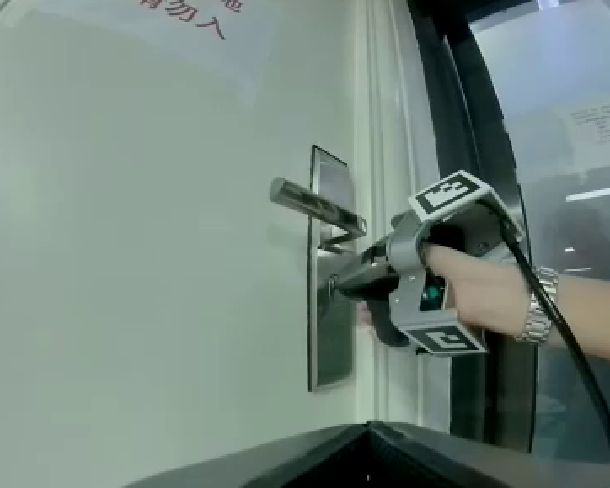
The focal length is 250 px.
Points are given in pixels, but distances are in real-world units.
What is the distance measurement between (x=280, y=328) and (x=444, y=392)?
409mm

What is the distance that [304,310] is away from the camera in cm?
29.9

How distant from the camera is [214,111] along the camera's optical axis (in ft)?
0.943

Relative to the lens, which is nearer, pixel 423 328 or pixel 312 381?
pixel 423 328

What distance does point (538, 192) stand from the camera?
1.628ft

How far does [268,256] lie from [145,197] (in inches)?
5.30

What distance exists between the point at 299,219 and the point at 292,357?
0.169 metres

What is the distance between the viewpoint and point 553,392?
34.8cm

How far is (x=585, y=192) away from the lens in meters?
0.398

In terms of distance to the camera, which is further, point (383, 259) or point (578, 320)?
point (383, 259)

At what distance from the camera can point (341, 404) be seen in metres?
0.291

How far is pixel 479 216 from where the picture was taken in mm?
188

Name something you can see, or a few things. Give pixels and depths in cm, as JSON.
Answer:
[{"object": "metal lock plate", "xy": [329, 349], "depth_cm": 30.0}]

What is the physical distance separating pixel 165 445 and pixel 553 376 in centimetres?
74.4

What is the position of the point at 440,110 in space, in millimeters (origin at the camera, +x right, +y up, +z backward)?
(374, 414, -666)

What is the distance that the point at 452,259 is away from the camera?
18.1cm

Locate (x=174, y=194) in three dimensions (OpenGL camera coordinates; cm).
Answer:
(-12.3, 4.9, -24.2)

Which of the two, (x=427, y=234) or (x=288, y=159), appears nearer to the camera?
(x=427, y=234)
